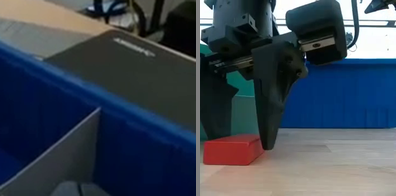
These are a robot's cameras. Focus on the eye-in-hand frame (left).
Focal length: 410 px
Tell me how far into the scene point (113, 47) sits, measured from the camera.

102.6 centimetres

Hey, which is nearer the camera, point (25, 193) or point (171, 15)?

Point (25, 193)

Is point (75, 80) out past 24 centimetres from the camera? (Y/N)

Y

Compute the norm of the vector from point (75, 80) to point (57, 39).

62.1 centimetres

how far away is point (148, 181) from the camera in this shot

49.5 centimetres

